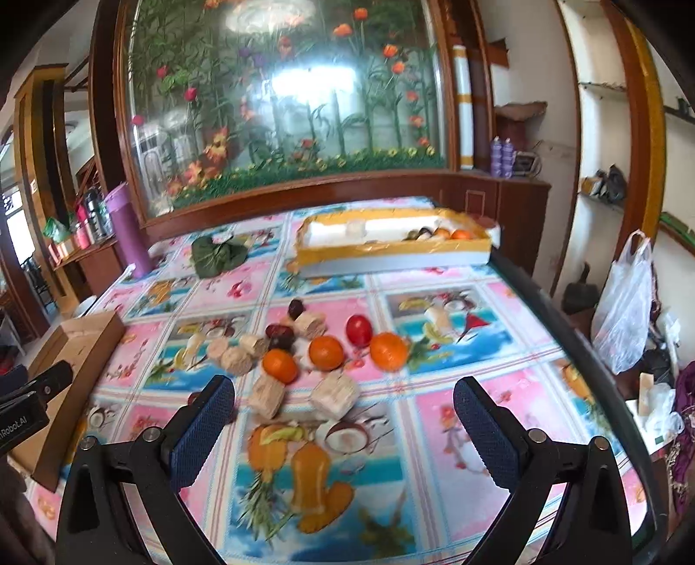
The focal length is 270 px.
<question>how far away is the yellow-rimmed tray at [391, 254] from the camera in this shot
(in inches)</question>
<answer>14.0</answer>
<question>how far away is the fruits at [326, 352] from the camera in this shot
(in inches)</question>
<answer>9.2</answer>
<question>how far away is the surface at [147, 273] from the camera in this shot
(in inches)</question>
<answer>19.7</answer>
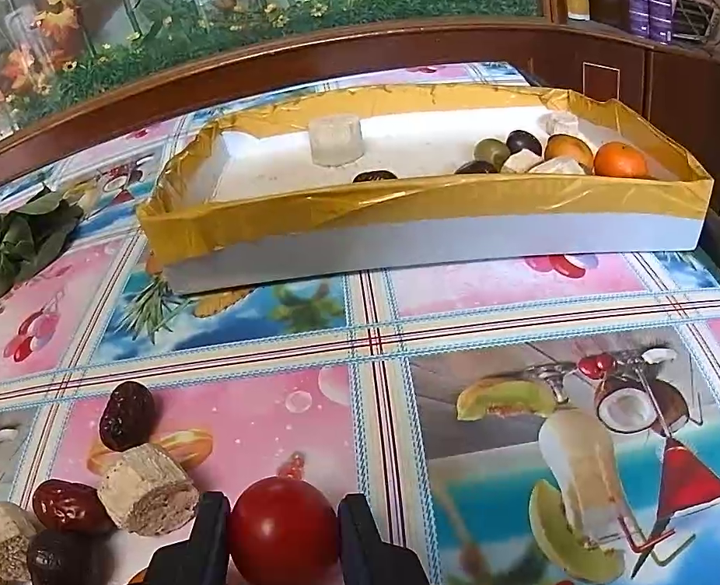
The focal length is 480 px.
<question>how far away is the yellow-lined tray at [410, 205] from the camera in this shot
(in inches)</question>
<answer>7.8</answer>
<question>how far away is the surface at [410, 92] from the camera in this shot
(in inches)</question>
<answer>13.7</answer>
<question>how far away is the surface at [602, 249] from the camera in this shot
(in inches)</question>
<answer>8.7</answer>
